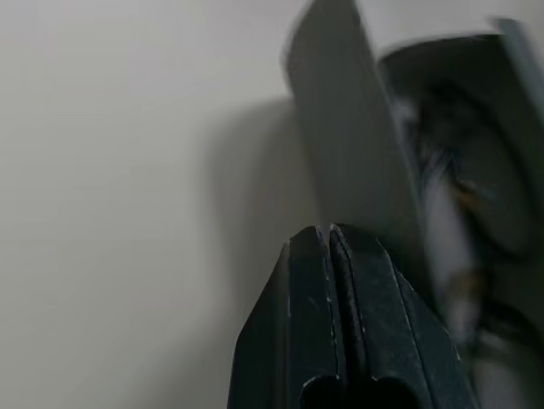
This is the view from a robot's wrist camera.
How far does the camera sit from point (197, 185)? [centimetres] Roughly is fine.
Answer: 13 centimetres
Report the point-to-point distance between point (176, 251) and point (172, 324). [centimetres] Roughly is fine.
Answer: 2 centimetres
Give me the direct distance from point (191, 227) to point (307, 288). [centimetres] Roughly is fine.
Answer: 7 centimetres
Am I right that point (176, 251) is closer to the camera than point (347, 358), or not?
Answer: nope
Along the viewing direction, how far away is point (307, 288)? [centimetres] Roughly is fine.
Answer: 7 centimetres
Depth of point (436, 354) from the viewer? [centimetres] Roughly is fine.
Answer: 6 centimetres
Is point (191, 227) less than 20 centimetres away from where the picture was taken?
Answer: yep
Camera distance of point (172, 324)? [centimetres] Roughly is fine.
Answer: 12 centimetres
